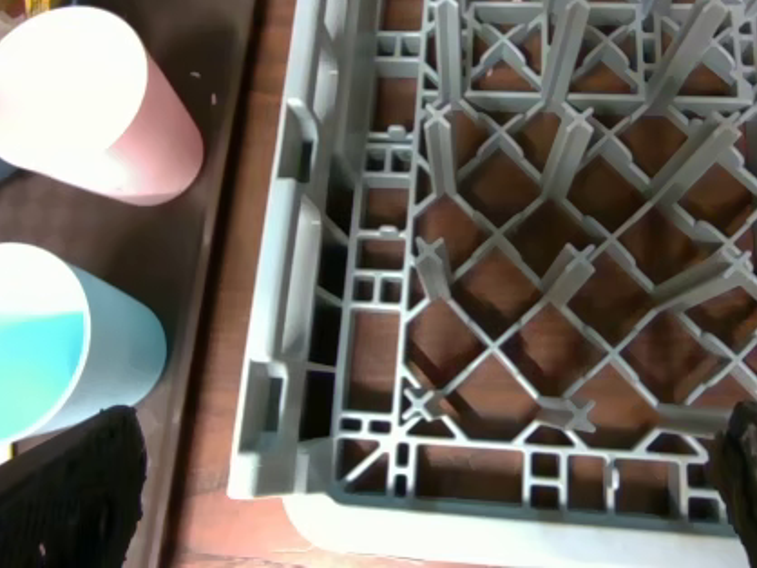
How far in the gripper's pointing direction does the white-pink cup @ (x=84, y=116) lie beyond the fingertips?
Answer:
Around 193mm forward.
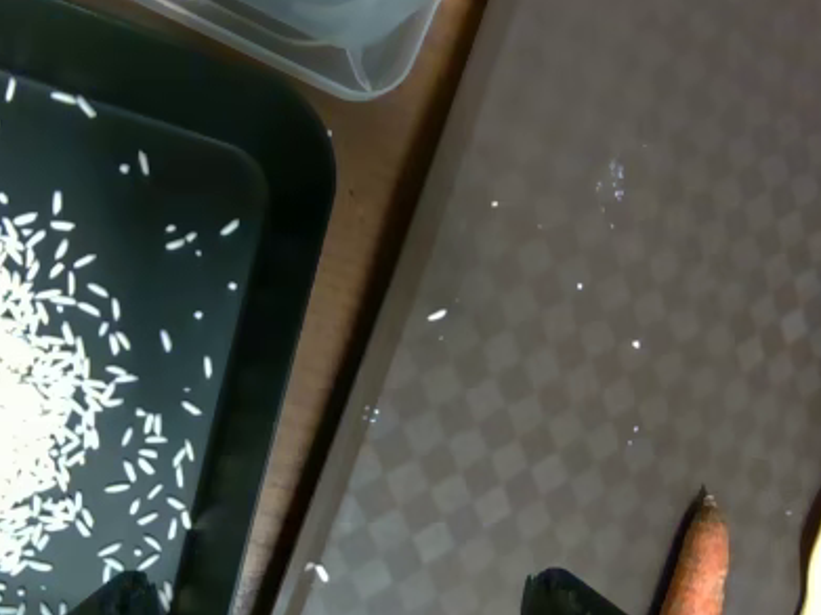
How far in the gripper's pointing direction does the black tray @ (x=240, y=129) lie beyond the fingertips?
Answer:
Around 135mm forward.
